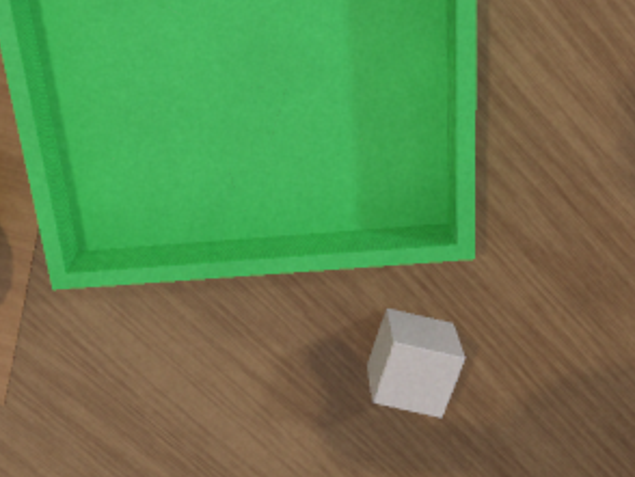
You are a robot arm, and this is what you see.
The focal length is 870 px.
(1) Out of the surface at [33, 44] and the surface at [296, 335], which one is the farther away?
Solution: the surface at [296, 335]
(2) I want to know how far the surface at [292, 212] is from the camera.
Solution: around 37.3 cm
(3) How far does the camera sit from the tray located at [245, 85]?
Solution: around 35.0 cm
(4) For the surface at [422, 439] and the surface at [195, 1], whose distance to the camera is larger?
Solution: the surface at [422, 439]
